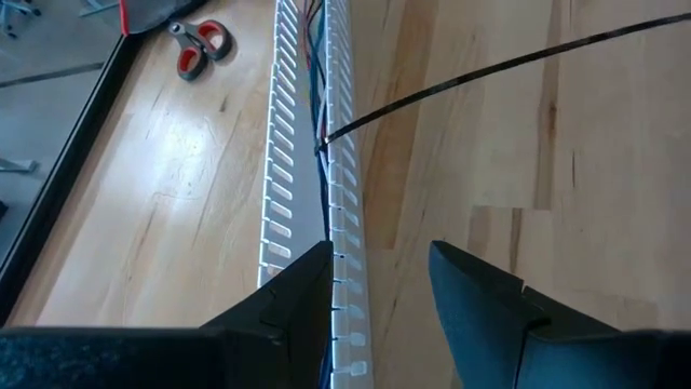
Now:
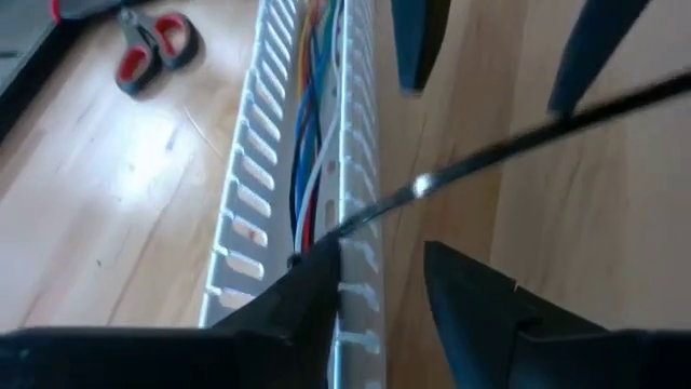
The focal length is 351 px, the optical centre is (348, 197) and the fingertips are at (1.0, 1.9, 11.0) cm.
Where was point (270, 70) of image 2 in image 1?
[285, 50]
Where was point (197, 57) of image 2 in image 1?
[232, 50]
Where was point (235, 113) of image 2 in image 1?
[264, 83]
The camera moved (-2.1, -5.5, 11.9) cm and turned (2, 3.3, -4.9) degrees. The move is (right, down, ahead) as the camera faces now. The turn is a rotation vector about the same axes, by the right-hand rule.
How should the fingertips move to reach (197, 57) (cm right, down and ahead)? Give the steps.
Match in image 1: (232, 50)
Lens distortion: small
Without the rotation = (232, 50) rotated by (-2, -3.3, 4.9) degrees = (224, 51)
Parallax in x = 224 - 197 = 27 px
Pixels from centre = 224 - 348 = -124 px
Depth = (focal length × move right - pixels from centre × move ahead) / parallax = (351 × (-2.1) - (-124) × 11.9) / 27 = (-737.1 - (-1475.6)) / 27 = 738.5 / 27 = 27.4 cm
Right of the camera ≈ -12.0 cm
Down from the camera ≈ -11.1 cm
From the fingertips = (right, down, depth) - fingertips = (-12.0, -11.1, 27.4) - (1.0, 1.9, 11.0) = (-13.0, -13.0, 16.4) cm
Between the fingers? no
